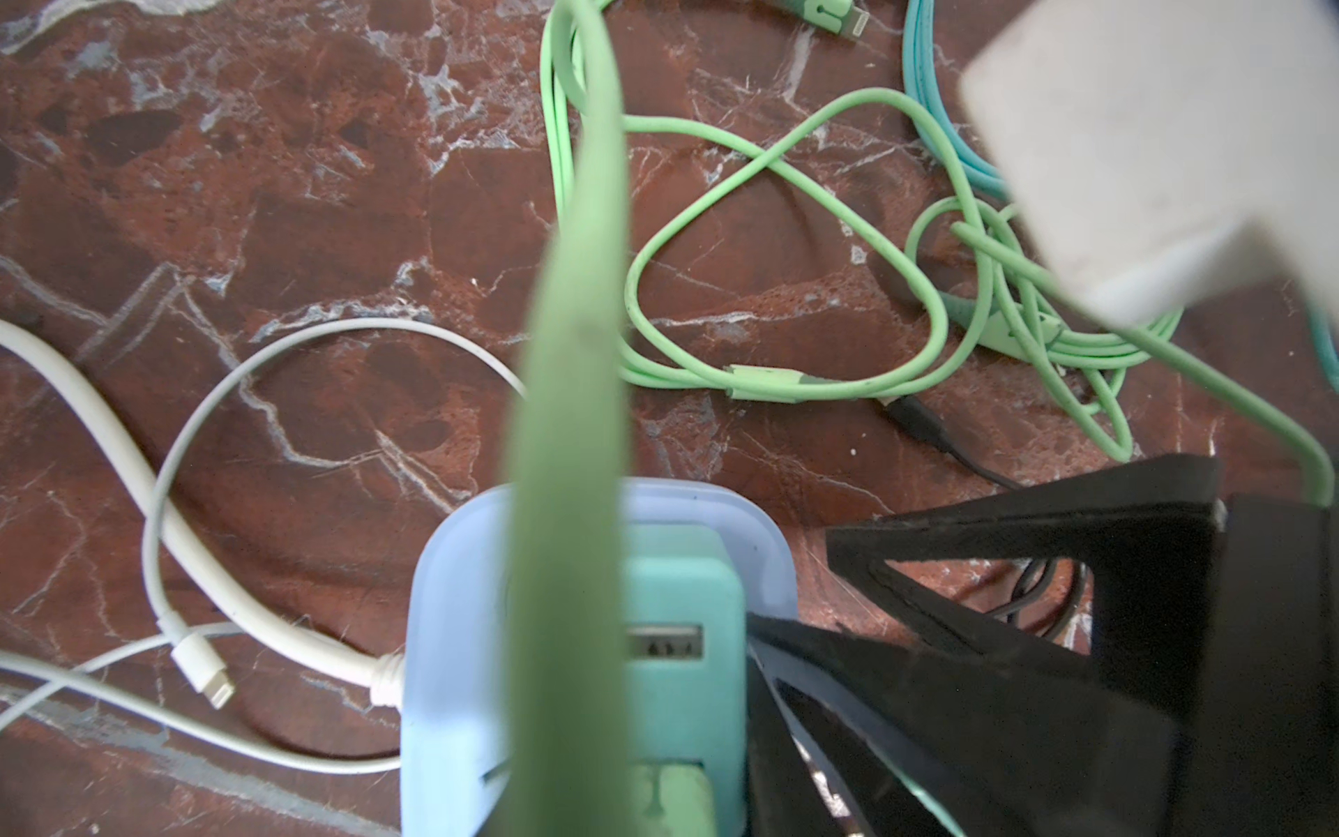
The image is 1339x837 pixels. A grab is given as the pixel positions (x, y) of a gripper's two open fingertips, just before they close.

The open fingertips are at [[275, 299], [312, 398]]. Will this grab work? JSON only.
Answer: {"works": true}

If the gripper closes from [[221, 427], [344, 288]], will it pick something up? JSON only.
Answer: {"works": false, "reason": "slips"}

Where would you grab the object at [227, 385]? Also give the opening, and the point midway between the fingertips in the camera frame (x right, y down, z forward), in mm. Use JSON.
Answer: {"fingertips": [[280, 303], [316, 389]], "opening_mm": 27, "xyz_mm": [-114, -20, 145]}

